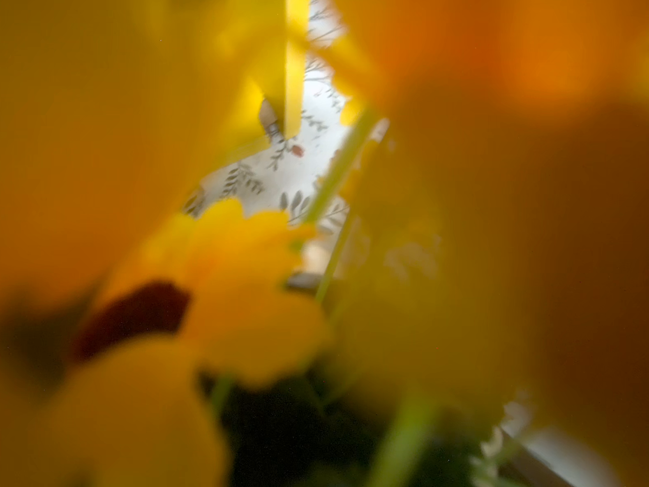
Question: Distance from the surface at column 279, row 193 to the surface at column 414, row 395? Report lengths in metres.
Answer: 0.130 metres

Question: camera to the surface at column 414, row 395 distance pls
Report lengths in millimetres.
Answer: 74 millimetres

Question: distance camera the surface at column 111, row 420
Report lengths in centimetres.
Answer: 5.1 centimetres

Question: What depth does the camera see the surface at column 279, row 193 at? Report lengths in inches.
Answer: 6.8 inches

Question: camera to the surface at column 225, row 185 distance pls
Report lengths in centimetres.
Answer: 17.1 centimetres

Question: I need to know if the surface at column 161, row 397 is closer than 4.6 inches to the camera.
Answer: yep

